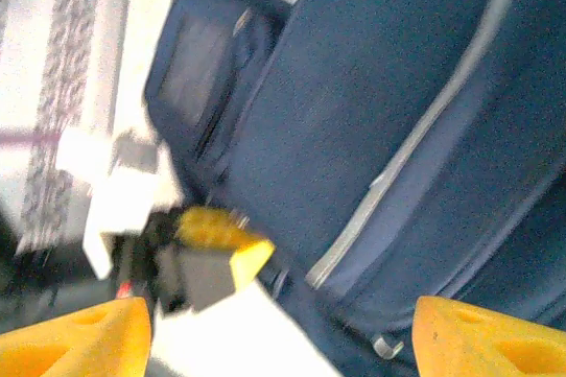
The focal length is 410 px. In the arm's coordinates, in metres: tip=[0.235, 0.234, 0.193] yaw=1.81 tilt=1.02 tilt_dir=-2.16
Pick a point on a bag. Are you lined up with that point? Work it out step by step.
Bag: pixel (393, 94)
Where the gripper would land if lowered vertically: (482, 288)
Offset right in the image ≈ -0.023 m
Offset up in the image ≈ 0.086 m
Image right, in the arm's axes = (cos(yaw), sin(yaw)) = (cos(1.81), sin(1.81)) = (-0.237, 0.972)
Image up, in the arm's axes = (-sin(yaw), cos(yaw)) = (-0.972, -0.237)
Move = offset right * image right + offset up * image up = -0.023 * (-0.237, 0.972) + 0.086 * (-0.972, -0.237) = (-0.078, -0.043) m
New position = tip + move = (0.235, 0.234) + (-0.078, -0.043) = (0.157, 0.191) m
Distance to move = sqrt((-0.078)^2 + (-0.043)^2) = 0.089 m
Lined up (within 0.02 m)? 0.089 >= 0.02, so no
